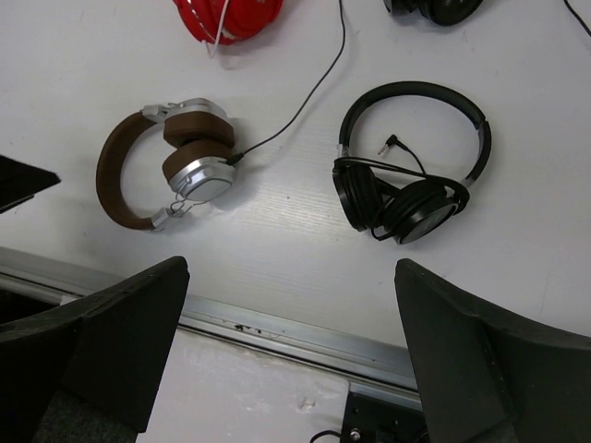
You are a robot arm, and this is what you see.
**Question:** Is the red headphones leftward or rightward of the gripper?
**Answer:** left

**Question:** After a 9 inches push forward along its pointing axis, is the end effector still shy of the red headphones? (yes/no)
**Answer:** yes

